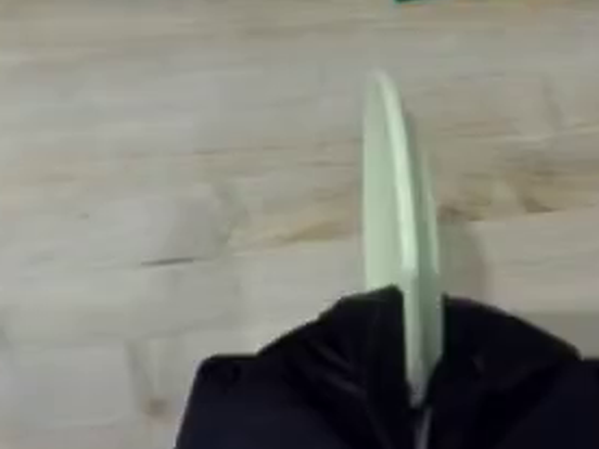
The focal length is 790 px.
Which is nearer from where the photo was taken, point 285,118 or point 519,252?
point 519,252

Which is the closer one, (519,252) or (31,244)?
(519,252)

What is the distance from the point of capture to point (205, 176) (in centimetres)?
50.0

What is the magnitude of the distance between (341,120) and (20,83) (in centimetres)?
20.2

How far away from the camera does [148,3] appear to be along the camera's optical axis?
53.1cm

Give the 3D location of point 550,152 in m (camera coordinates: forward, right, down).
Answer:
(0.477, 0.155, -0.045)

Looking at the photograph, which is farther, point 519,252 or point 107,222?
point 107,222

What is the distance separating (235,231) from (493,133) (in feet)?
0.556

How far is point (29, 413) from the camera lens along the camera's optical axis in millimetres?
480

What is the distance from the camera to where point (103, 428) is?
472 millimetres

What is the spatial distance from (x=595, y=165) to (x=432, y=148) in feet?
0.332

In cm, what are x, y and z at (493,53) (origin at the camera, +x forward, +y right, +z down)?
(49.6, 12.3, -10.9)

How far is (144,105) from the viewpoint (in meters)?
0.515

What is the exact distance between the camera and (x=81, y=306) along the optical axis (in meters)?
0.490

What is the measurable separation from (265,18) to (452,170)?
6.10 inches

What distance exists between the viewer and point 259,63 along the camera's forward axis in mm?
513

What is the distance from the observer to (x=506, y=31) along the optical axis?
49.8 cm

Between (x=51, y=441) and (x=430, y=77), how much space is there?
0.313m

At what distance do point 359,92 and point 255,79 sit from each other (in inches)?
2.60

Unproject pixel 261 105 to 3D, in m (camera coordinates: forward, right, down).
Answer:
(0.506, -0.022, -0.074)

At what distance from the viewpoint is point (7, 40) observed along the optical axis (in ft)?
1.758
